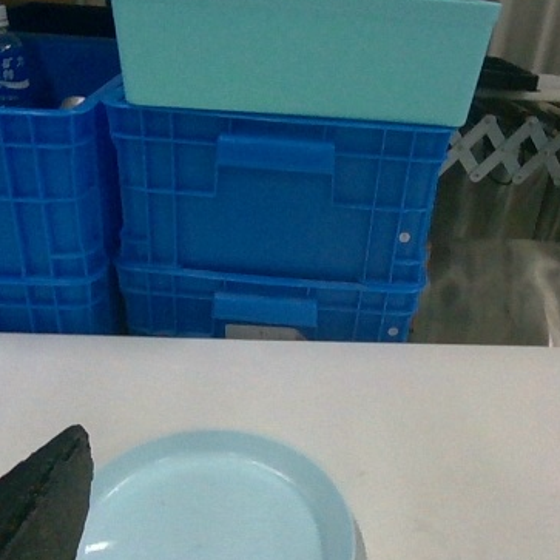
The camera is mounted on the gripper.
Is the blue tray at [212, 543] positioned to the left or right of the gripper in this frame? Left
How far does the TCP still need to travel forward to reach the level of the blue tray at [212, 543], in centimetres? 18.6 cm
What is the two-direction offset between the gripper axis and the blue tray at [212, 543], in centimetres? 6.3 cm left / 25.2 cm down
